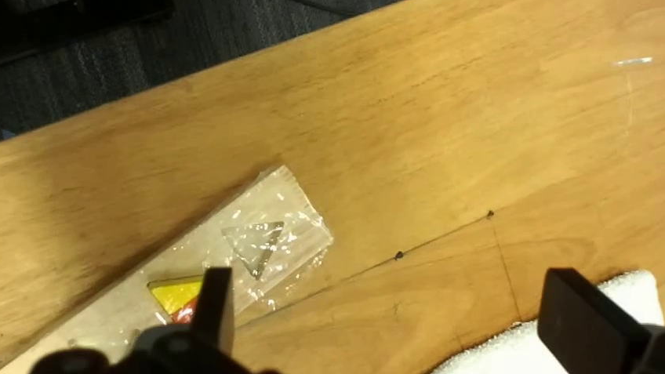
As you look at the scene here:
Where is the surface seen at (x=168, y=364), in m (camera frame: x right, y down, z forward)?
(-0.031, 0.034, 0.105)

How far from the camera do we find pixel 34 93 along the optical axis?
989mm

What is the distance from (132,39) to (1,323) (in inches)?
33.59

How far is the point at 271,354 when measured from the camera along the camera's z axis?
0.337 m

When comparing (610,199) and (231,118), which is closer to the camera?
(231,118)

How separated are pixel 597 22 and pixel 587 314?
0.313m

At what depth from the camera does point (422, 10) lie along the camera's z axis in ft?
1.161

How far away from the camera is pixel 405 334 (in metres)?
0.368

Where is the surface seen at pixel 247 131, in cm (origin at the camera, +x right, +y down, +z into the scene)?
(-4.8, -3.1, 32.2)

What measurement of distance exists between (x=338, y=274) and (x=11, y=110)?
87.1 cm

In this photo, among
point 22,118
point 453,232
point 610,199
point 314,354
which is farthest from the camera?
point 22,118

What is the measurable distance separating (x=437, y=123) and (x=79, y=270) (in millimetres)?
226

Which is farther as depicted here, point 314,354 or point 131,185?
point 314,354

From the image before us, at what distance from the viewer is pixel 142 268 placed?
0.962 ft

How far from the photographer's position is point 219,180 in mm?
319

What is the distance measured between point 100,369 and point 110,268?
214mm

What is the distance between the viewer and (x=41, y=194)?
0.286m

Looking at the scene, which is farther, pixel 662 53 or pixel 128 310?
pixel 662 53

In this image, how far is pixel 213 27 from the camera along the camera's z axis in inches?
42.93

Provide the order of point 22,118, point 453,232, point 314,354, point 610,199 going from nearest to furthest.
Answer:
1. point 314,354
2. point 453,232
3. point 610,199
4. point 22,118

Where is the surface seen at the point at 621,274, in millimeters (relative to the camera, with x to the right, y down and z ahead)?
(199, 61, 417)

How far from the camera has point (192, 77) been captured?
0.309 meters

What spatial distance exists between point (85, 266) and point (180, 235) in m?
0.053
